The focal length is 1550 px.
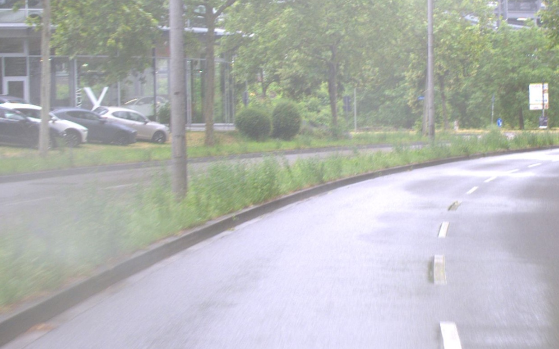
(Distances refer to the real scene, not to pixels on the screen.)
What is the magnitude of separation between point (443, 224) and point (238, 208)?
3.02 metres

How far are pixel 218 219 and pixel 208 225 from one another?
607 mm

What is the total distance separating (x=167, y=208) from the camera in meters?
19.0

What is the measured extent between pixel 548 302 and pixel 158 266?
4325 millimetres

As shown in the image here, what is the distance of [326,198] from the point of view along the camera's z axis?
93.9 ft

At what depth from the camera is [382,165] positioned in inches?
1564

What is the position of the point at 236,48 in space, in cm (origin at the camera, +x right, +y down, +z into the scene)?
(-206, -596, 7351)

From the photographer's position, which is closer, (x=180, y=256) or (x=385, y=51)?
(x=180, y=256)

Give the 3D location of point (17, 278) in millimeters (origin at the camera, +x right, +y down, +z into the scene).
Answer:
(-1909, 755, 11343)

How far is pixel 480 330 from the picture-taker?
1140 cm

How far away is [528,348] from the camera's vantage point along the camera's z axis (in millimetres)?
10554

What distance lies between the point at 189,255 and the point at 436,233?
480 centimetres

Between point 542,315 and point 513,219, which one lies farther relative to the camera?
point 513,219

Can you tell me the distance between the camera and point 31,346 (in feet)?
34.6

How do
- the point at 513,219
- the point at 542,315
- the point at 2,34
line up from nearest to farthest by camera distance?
1. the point at 542,315
2. the point at 513,219
3. the point at 2,34

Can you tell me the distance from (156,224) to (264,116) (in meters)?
58.9

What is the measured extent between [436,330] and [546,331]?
81 centimetres

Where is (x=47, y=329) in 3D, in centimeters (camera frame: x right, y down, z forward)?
(-167, 111, 1115)

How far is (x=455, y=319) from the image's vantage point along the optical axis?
39.5 feet

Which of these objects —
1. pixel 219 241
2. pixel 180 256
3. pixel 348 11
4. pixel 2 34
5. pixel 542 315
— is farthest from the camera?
pixel 2 34

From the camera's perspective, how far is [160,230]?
17.6 metres

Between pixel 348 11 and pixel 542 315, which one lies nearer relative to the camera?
pixel 542 315

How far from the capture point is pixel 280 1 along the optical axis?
61791 mm
